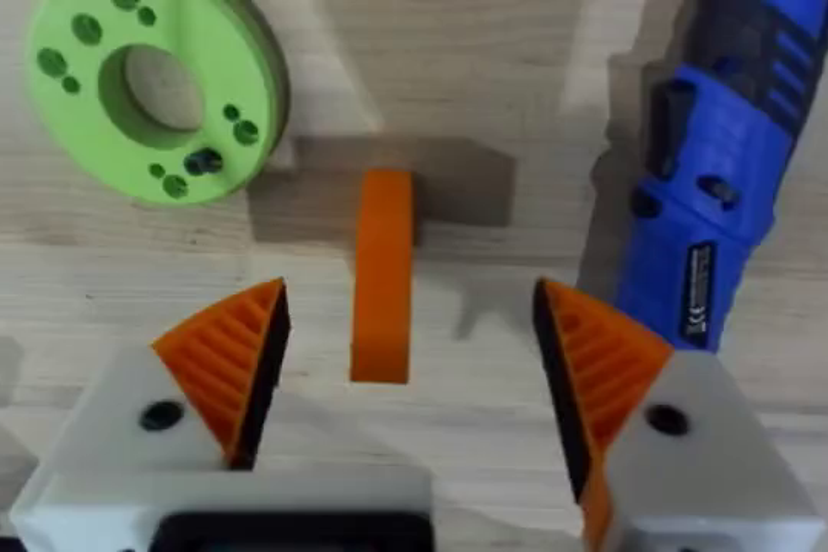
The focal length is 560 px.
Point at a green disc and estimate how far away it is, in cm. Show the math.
Pixel: (88, 31)
Endpoints: (36, 101), (285, 101)
Span in the image = 285 - 36 = 249 px
Real span ~ 9.0 cm
Distance from the camera = focal length * real span / span in the image = 560 * 9.0 / 249 = 20.2 cm
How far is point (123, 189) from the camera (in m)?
0.223
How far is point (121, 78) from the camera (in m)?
0.213
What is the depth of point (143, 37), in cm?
19.1
